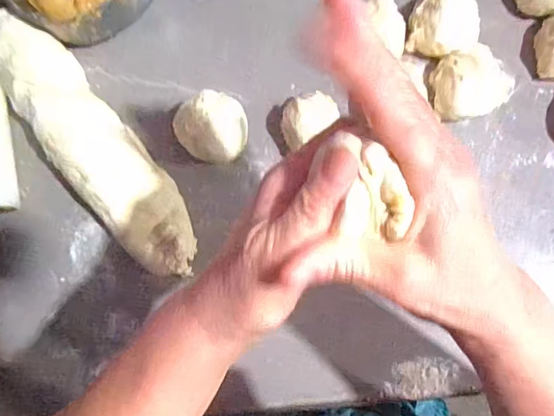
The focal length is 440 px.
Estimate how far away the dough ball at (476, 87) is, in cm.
37.7
